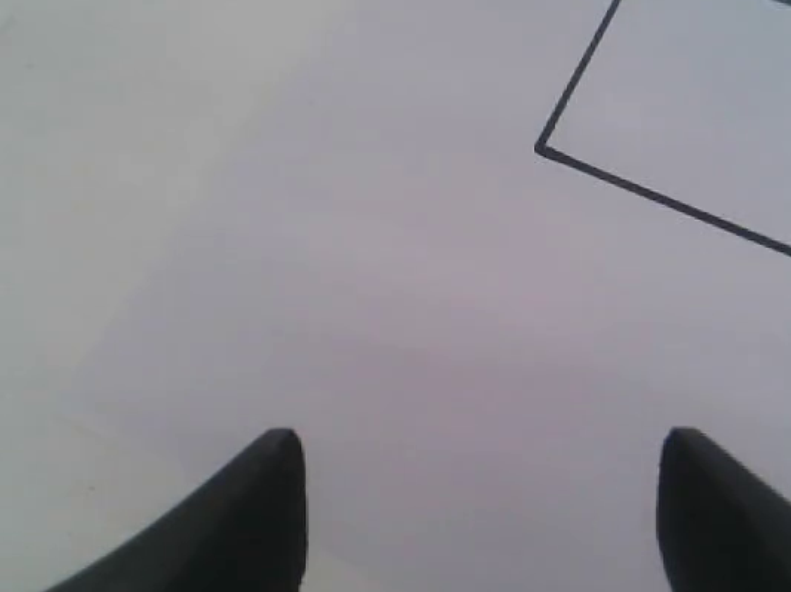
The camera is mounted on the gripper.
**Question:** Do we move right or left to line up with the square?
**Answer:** right

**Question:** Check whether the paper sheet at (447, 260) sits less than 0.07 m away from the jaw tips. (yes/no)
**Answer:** no

